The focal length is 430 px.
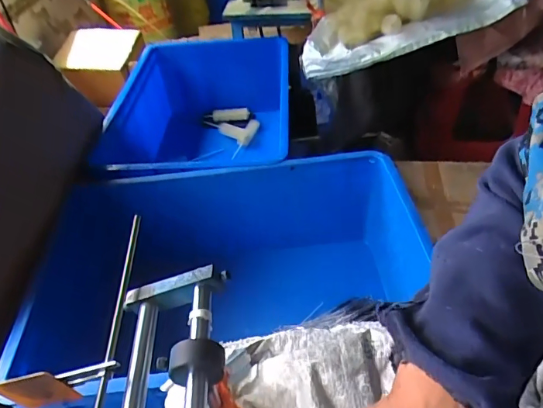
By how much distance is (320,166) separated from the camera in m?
0.818

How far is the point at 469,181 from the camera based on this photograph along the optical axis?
1168mm

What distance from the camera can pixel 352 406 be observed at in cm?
39.0

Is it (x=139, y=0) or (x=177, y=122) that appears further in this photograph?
(x=139, y=0)

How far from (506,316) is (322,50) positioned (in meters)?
0.971

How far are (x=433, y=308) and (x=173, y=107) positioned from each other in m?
1.105

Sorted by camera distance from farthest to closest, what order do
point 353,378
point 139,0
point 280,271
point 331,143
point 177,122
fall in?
point 139,0 > point 331,143 > point 177,122 > point 280,271 > point 353,378

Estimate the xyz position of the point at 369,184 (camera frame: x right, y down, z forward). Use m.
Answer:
(0.190, -0.038, 0.841)

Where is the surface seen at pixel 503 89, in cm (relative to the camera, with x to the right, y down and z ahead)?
(73.2, -36.1, 137.6)

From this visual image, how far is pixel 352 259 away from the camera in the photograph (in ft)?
3.242

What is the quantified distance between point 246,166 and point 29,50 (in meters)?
0.419

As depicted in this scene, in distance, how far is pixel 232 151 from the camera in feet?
4.157

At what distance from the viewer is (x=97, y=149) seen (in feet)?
2.900

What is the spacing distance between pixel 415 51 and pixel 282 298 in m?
0.687

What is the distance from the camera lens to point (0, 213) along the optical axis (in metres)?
0.747

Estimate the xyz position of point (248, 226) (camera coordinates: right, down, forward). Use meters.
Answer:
(-0.050, 0.049, 0.933)

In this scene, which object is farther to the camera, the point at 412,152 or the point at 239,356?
the point at 412,152

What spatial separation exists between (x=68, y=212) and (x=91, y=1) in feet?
3.712

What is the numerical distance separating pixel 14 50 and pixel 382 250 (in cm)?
77.4

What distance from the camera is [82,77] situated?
1390mm

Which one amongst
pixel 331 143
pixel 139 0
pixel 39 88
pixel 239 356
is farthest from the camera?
pixel 139 0

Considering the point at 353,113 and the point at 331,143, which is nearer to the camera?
the point at 353,113

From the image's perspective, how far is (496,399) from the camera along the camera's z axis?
0.259 meters
